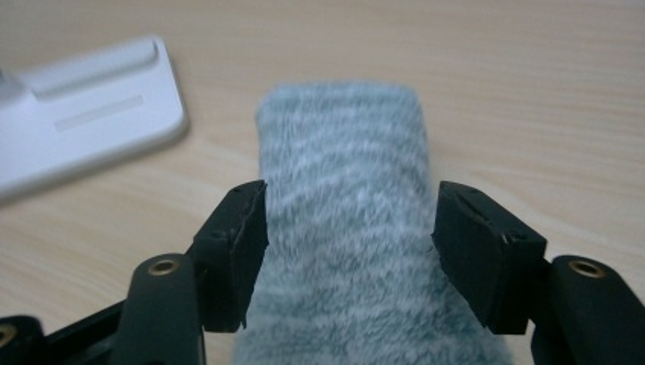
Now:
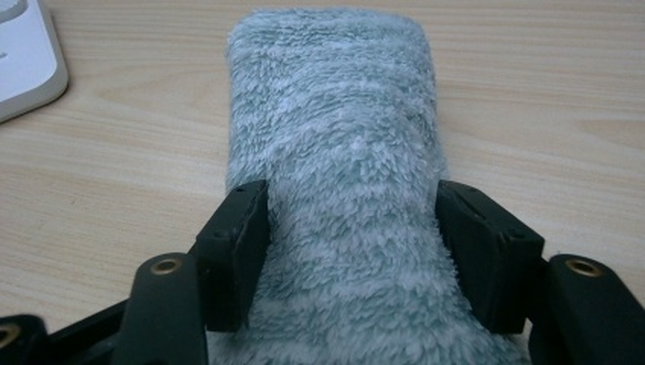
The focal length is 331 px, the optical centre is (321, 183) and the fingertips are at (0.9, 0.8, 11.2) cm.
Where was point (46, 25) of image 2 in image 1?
[172, 75]
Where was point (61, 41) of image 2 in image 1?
[183, 92]
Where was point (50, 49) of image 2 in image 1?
[177, 97]
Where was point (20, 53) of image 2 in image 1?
[153, 100]
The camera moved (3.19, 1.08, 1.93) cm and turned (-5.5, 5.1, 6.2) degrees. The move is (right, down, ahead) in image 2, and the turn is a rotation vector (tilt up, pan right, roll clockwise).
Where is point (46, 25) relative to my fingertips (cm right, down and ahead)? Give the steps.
Match in image 1: (172, 75)
Lens distortion: small
Without the rotation = (172, 75) rotated by (5.5, -5.1, -6.2) degrees = (115, 52)
Parallax in x = 115 − 46 = 69 px
Pixels from centre = 115 − 321 = -206 px
Depth = (focal length × move right − pixels from centre × move ahead) / parallax = (331 × 3.19 − (-206) × 1.93) / 69 = (1055.89 − (-397.58)) / 69 = 1453.47 / 69 = 21.1 cm
Right of the camera = (x − centre x) × depth / focal length = (46 − 321) × 21.1 / 331 = -17.5 cm
Down from the camera = (y − centre y) × depth / focal length = (25 − 183) × 21.1 / 331 = -10.1 cm
From the fingertips = (right, down, depth) − fingertips = (-17.5, -10.1, 21.1) − (0.9, 0.8, 11.2) = (-18.4, -10.9, 9.9) cm
Between the fingers? no
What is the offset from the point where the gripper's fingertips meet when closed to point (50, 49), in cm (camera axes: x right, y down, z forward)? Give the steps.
Match in image 1: (177, 97)
Lens distortion: small
Without the rotation = (177, 97) rotated by (5.5, -5.1, -6.2) degrees = (125, 76)
Parallax in x = 125 − 50 = 75 px
Pixels from centre = 125 − 321 = -196 px
Depth = (focal length × move right − pixels from centre × move ahead) / parallax = (331 × 3.19 − (-196) × 1.93) / 75 = (1055.89 − (-378.28)) / 75 = 1434.17 / 75 = 19.1 cm
Right of the camera = (x − centre x) × depth / focal length = (50 − 321) × 19.1 / 331 = -15.6 cm
Down from the camera = (y − centre y) × depth / focal length = (49 − 183) × 19.1 / 331 = -7.7 cm
From the fingertips = (right, down, depth) − fingertips = (-15.6, -7.7, 19.1) − (0.9, 0.8, 11.2) = (-16.5, -8.5, 7.9) cm
Between the fingers? no
